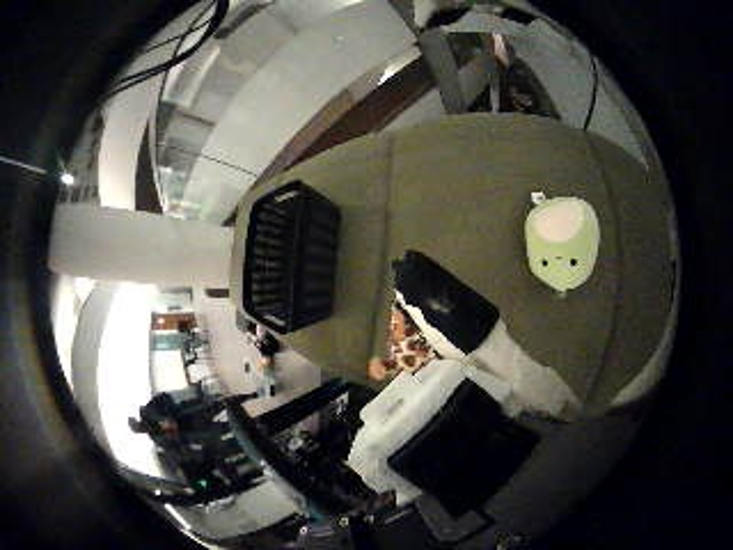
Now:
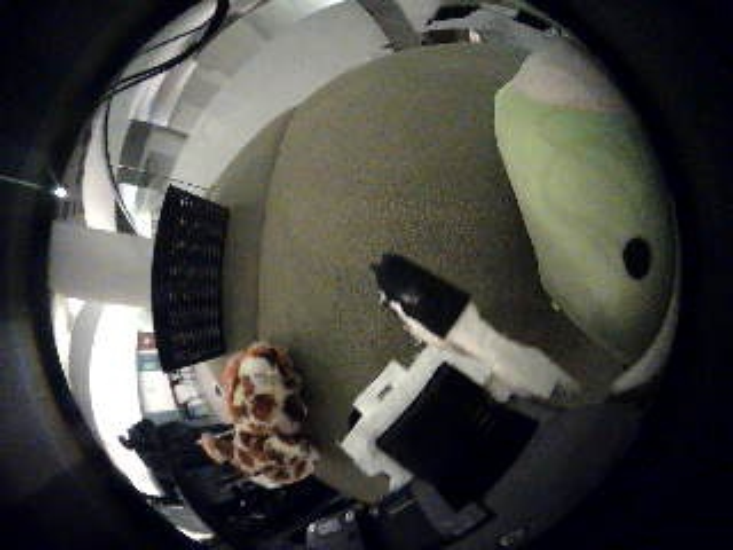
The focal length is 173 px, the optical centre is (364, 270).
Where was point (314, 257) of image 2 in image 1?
[438, 251]
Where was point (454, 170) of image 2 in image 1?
[507, 220]
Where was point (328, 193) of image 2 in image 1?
[445, 218]
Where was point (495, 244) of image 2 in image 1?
[519, 252]
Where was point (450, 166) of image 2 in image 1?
[505, 217]
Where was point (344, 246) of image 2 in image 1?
[456, 247]
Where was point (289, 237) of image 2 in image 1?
[417, 237]
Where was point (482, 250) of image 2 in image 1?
[514, 255]
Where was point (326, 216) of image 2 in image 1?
[444, 230]
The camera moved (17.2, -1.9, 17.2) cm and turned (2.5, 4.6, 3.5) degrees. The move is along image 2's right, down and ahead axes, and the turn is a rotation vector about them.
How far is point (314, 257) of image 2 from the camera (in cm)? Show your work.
Same point in image 1: (438, 251)
Lens distortion: small
Corrected for the turn = (438, 251) rotated by (-2.5, -4.6, -3.5) degrees = (421, 255)
Parallax in x = 421 - 314 = 107 px
Pixels from centre = 421 - 364 = 57 px
Depth = (focal length * move right - pixels from centre * move ahead) / parallax = (173 * 17.2 - 57 * 17.2) / 107 = (2975.6 - 980.4) / 107 = 1995.2 / 107 = 18.6 cm
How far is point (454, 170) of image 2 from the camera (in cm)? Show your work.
Same point in image 1: (507, 220)
Lens distortion: too large to triangulate
Estimated depth ~ 11.7 cm
